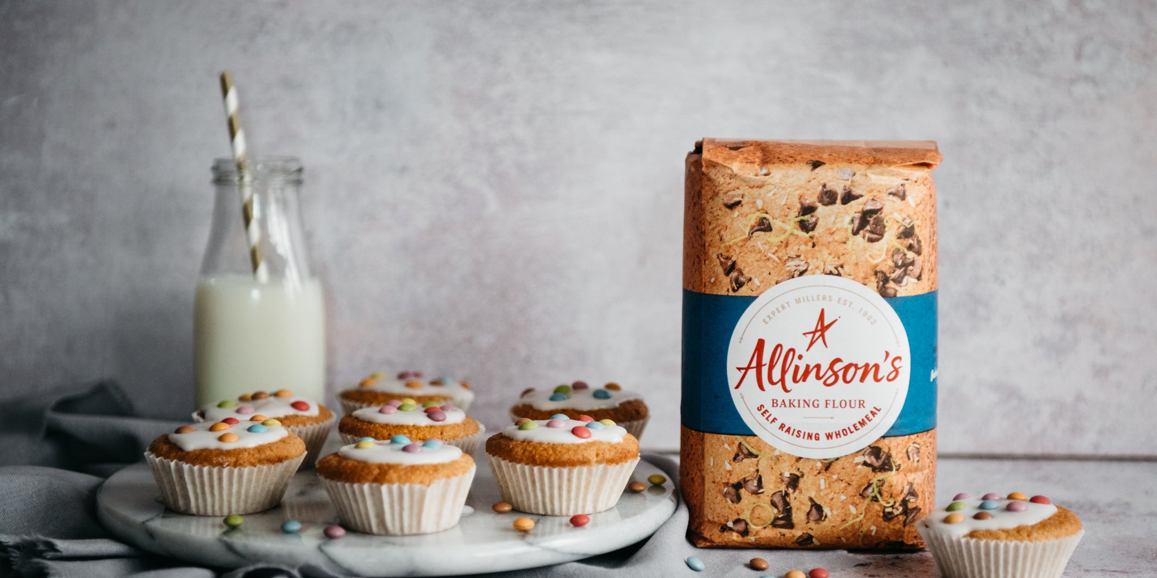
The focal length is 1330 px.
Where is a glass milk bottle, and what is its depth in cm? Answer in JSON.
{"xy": [253, 305], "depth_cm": 72.9}
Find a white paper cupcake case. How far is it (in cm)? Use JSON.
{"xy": [221, 486], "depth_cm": 56.7}
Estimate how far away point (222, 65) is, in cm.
77.8
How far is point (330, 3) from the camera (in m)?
0.775
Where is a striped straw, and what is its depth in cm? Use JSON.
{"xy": [244, 177], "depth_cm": 72.7}
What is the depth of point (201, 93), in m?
0.780
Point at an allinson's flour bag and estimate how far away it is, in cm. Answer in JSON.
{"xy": [809, 344], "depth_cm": 56.8}
